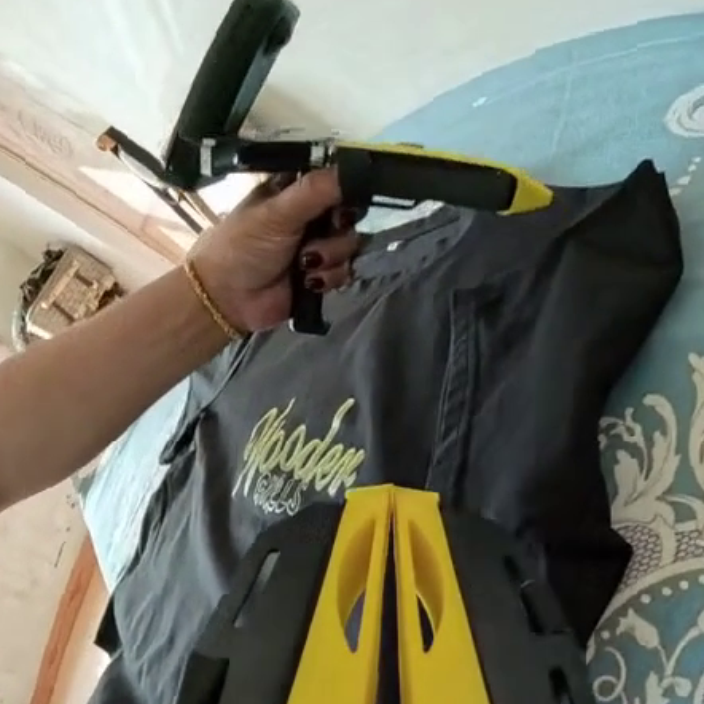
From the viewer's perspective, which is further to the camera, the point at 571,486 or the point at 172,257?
the point at 172,257

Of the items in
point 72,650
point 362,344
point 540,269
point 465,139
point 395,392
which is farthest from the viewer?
point 72,650

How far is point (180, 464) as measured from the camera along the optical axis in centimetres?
58.7

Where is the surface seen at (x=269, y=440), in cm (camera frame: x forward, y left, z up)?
(42.0, 7.9, -8.1)

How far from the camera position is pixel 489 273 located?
0.33m

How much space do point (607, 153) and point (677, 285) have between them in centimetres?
18.3

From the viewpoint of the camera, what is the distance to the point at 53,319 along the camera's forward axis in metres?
2.27

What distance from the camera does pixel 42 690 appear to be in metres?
2.51

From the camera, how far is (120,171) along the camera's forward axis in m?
1.67

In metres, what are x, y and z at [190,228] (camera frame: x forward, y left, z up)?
(1.806, 0.647, 0.530)

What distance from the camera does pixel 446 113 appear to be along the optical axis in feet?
2.21

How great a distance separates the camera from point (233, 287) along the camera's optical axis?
28.6 cm

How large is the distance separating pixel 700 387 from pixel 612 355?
4.5 cm

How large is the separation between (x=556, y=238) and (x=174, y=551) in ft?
1.60

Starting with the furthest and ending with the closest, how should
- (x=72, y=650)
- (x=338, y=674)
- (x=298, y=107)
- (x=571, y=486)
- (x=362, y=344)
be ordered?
(x=72, y=650), (x=298, y=107), (x=362, y=344), (x=571, y=486), (x=338, y=674)

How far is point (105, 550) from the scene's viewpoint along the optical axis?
0.75m

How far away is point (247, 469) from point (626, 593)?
368mm

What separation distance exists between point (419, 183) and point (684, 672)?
0.862 feet

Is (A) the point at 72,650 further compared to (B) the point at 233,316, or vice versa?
(A) the point at 72,650

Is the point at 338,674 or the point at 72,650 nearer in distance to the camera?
the point at 338,674

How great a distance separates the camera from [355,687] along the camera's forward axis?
0.184 feet

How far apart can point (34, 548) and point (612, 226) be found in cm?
401.9

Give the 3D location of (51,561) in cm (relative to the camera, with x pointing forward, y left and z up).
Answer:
(290.4, 249.9, -147.4)
